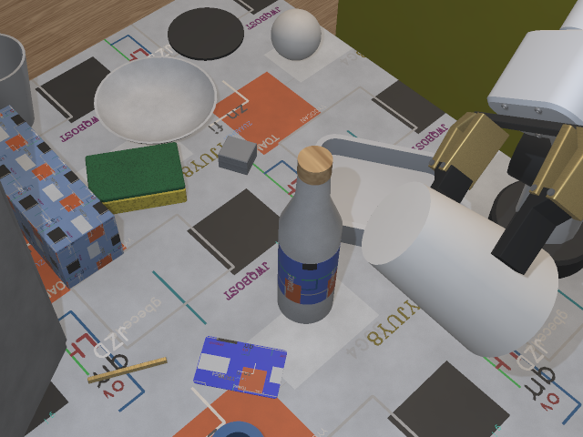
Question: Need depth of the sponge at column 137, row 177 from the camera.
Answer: 92.8cm.

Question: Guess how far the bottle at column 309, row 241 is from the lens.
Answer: 74.0cm.

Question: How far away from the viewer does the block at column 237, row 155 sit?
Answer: 96.1cm.

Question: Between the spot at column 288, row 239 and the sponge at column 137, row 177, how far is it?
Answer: 25.7cm.

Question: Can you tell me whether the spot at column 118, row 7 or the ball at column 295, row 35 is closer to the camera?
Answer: The ball at column 295, row 35.

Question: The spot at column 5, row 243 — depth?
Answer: 65.3cm.

